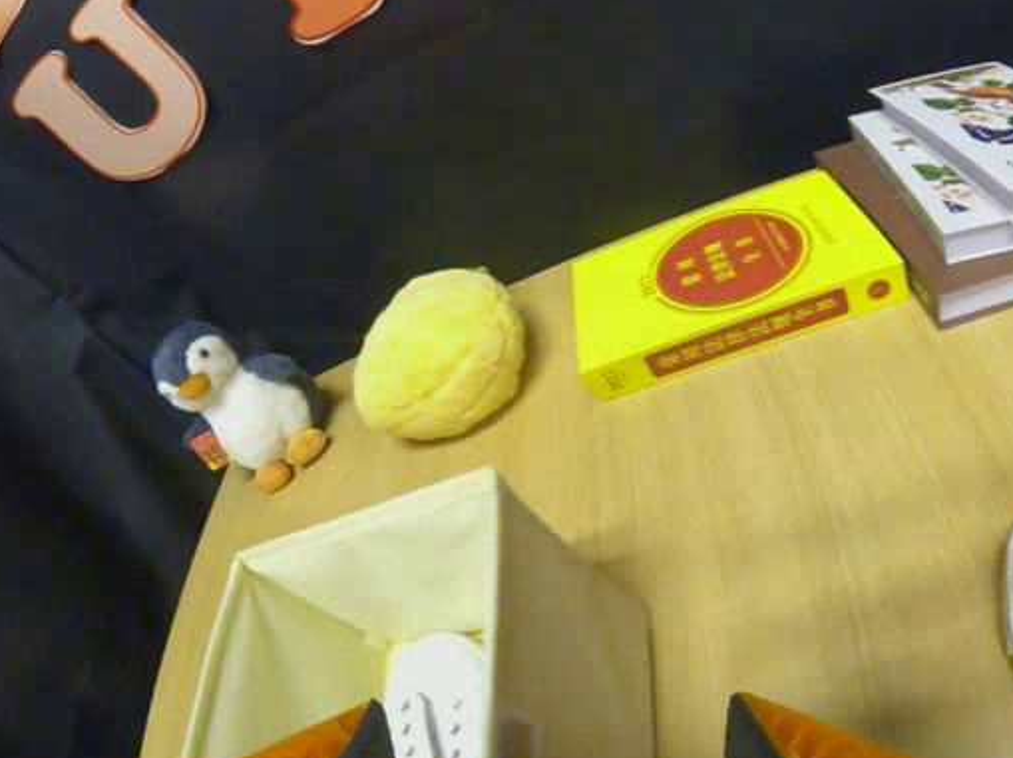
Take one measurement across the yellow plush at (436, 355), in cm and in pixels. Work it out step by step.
Real span ≈ 14.3 cm
Edges: (359, 355), (524, 355)
Apparent span = 524 - 359 = 165 px
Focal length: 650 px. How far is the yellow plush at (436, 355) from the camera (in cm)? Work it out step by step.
Depth = focal length × real span / apparent span = 650 × 14.3 / 165 = 56.3 cm
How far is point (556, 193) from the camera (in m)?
0.72
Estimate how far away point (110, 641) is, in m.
0.90
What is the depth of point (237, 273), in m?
0.87
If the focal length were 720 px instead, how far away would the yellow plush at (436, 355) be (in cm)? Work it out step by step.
Depth = focal length × real span / apparent span = 720 × 14.3 / 165 = 62.4 cm
